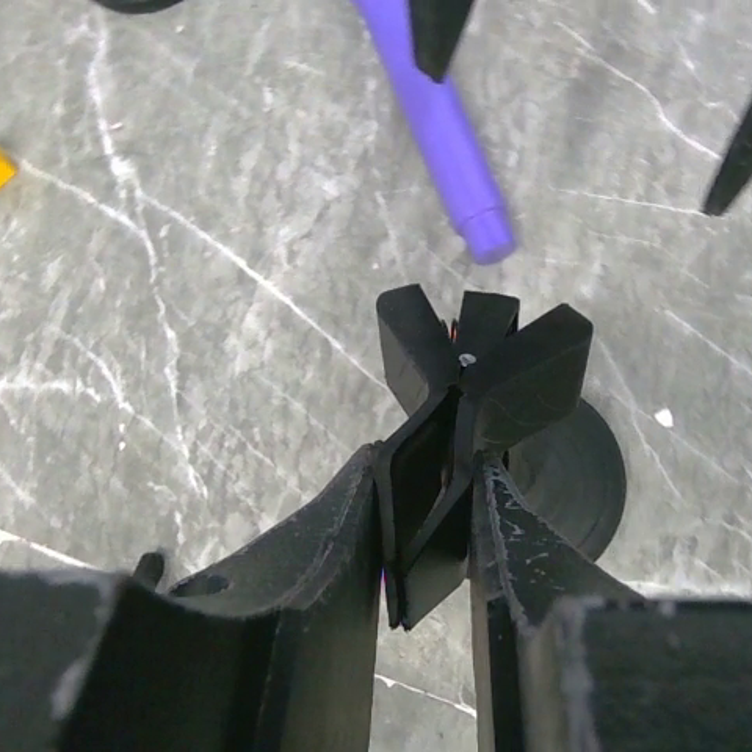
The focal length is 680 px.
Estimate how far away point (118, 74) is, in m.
0.44
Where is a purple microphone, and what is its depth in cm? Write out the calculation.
Position in the image: (426, 101)
Edges: (414, 136), (464, 114)
Size in pixels = √((464 − 414)² + (136 − 114)²) = 55 px
True size ≈ 3.0 cm
Depth = focal length × true size / size in pixels = 680 × 3.0 / 55 = 37.1 cm
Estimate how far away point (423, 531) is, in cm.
12.8
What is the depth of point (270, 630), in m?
0.05
